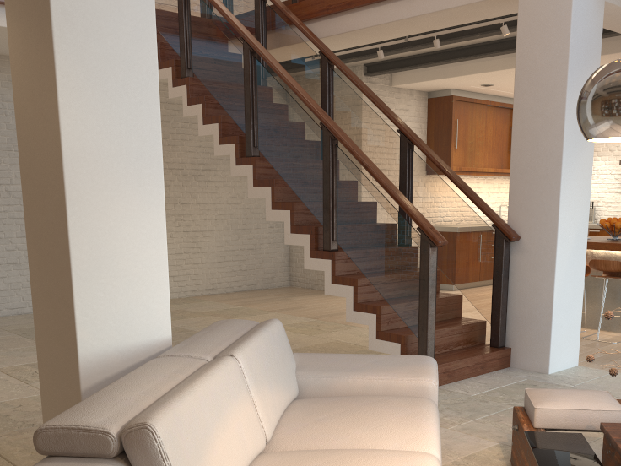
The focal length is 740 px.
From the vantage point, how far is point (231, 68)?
6.85 m

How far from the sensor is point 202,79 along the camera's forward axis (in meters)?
7.19

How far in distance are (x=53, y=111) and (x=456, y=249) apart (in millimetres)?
3843

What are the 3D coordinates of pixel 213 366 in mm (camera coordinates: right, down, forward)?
(-341, 468, 2564)

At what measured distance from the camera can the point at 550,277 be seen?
5.53 metres

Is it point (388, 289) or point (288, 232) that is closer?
point (388, 289)

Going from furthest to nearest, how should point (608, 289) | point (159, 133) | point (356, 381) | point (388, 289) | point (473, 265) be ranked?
1. point (608, 289)
2. point (473, 265)
3. point (388, 289)
4. point (356, 381)
5. point (159, 133)

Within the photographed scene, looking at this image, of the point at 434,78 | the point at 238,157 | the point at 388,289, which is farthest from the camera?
the point at 434,78

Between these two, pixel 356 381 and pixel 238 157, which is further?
pixel 238 157

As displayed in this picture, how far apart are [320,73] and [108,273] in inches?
180

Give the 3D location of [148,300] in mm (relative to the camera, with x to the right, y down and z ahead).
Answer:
(-711, 300, 3260)

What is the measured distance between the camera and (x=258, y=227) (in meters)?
11.0

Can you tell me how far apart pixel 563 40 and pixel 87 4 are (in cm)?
360

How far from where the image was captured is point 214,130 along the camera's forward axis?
7005mm

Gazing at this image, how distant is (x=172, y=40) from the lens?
7.55m

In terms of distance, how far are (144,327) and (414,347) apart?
2.65 metres

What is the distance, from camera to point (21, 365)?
19.7 feet

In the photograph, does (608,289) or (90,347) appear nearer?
(90,347)

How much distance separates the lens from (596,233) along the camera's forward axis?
39.1ft

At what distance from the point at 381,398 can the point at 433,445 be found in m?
0.57

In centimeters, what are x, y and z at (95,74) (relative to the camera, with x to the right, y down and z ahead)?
(-85, -61, 310)

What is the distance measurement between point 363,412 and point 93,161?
151 centimetres

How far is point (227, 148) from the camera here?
22.5ft
